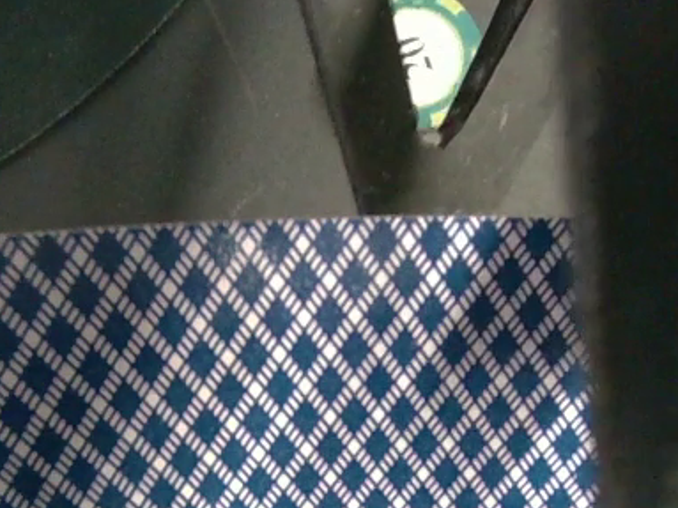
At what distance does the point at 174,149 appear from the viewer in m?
0.216

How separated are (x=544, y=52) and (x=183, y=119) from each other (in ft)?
0.479

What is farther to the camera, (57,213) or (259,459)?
(57,213)

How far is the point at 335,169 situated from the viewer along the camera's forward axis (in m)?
0.219

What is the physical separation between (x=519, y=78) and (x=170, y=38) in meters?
0.150

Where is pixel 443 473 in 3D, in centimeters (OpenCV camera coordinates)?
(0.9, 1.9, 6.0)

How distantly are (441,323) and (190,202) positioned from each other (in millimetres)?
170

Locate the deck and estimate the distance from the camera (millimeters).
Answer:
(275, 473), 58 millimeters

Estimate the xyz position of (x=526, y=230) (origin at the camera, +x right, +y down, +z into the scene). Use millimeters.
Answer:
(15, -2, 57)

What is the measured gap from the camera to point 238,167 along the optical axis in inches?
8.56

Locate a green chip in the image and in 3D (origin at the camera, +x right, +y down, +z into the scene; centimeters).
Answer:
(431, 46), at (2.6, -5.8, 20.4)

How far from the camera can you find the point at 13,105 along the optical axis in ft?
0.694

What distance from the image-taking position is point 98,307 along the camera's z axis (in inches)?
2.09

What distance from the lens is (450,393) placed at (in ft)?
0.193

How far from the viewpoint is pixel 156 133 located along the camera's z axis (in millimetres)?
216

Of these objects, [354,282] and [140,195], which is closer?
[354,282]

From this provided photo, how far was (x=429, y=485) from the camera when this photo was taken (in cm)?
6.0
